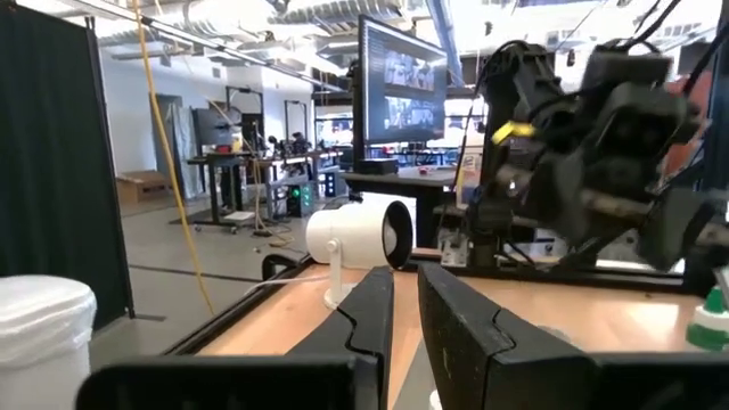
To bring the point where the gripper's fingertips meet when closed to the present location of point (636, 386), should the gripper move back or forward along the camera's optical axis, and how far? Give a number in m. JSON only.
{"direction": "back", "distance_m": 0.074}

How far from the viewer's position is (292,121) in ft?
16.200

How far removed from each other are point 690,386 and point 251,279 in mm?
2910

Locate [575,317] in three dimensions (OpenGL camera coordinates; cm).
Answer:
(32.2, -16.7, -56.6)

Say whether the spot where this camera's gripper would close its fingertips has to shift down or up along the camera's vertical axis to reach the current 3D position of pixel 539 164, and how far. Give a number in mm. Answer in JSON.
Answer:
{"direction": "up", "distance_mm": 55}

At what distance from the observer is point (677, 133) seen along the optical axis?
0.267 metres

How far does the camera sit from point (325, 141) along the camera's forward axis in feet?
16.106

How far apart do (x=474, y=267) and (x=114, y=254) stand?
7.305 ft

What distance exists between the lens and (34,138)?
1.728 m

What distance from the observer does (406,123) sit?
1456 mm

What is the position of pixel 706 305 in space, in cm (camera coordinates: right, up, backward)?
(35.8, -10.2, -38.6)

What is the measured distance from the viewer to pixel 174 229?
165.57 inches

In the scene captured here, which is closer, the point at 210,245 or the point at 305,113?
the point at 210,245

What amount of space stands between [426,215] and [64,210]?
1868mm

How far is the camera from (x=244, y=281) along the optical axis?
2731 millimetres

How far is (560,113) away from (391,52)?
1042mm

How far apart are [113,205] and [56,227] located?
335 mm

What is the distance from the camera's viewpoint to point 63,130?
185.1cm

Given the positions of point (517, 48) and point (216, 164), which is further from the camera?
point (216, 164)

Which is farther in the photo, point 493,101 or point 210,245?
point 210,245

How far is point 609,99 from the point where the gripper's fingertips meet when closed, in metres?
0.296

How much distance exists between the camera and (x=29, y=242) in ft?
5.627

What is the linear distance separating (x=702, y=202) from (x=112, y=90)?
5.475m

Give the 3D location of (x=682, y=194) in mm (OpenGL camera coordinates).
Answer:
(225, 11, -261)

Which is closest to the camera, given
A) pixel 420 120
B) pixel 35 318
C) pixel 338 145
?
pixel 35 318

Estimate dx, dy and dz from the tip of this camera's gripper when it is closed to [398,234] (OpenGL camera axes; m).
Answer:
(0.040, -0.022, -0.494)

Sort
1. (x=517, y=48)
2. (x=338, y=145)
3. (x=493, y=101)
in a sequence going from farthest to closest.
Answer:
(x=338, y=145), (x=493, y=101), (x=517, y=48)
